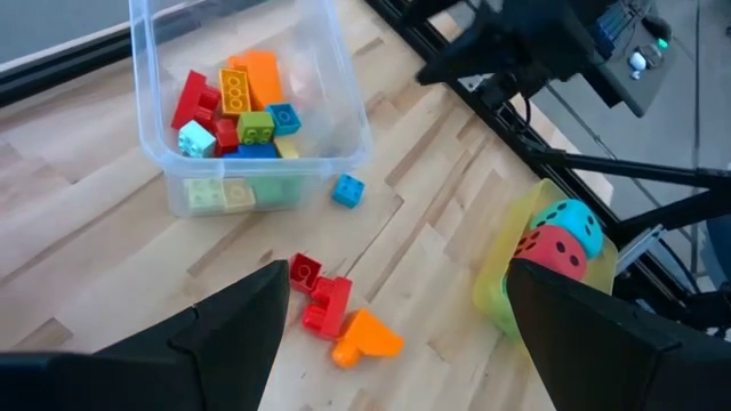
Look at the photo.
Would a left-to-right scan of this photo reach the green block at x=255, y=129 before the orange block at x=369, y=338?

Yes

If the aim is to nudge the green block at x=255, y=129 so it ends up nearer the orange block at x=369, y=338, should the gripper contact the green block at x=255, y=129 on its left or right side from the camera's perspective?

Left

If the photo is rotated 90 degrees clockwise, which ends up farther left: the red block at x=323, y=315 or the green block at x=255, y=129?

The red block

